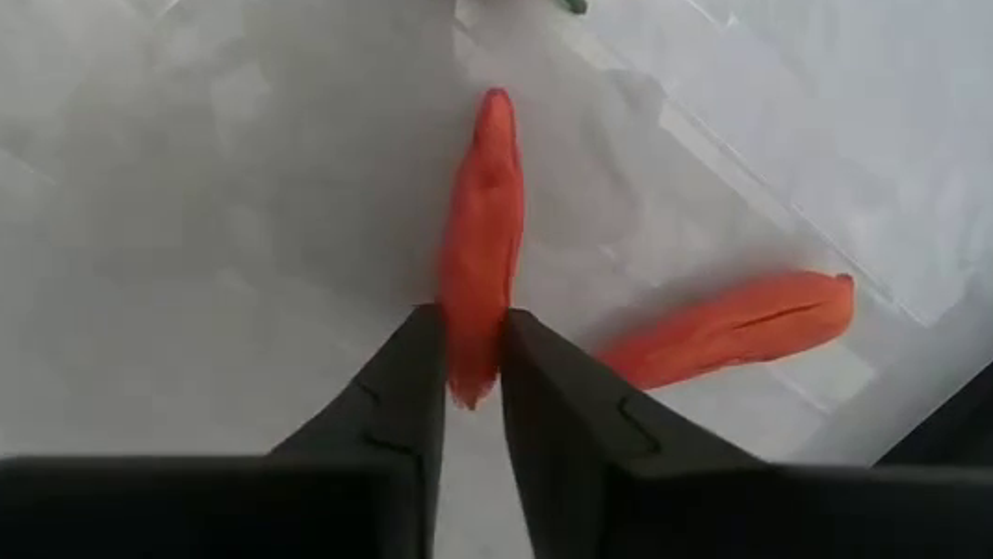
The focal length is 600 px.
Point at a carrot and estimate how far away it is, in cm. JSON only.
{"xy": [784, 314], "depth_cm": 11.5}
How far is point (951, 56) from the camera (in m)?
0.108
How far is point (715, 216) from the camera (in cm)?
11.4
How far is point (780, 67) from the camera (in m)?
0.105
